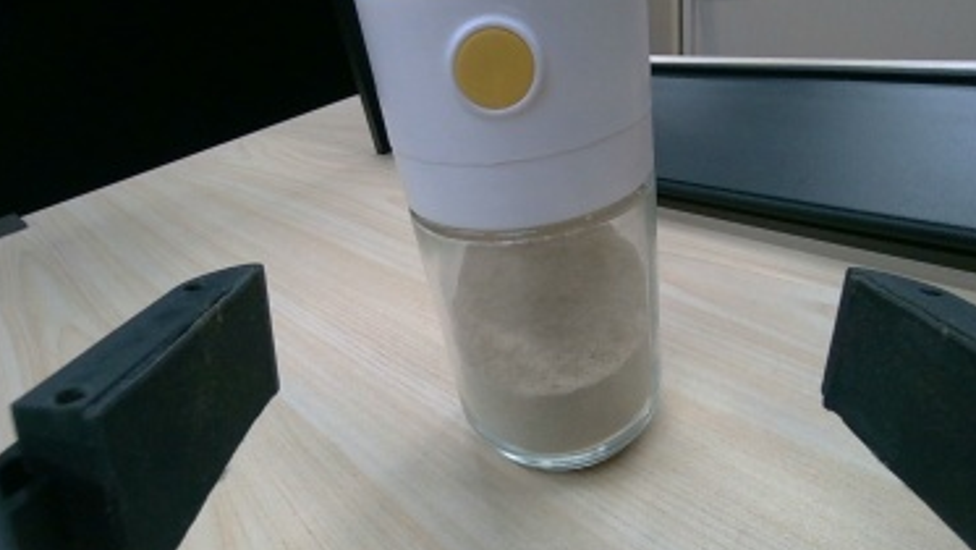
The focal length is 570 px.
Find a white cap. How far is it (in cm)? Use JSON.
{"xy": [508, 27], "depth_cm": 10.4}
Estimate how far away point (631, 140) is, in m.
0.124
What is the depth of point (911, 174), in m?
0.283
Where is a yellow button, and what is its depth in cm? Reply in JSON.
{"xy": [493, 66], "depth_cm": 10.8}
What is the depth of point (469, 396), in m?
0.166
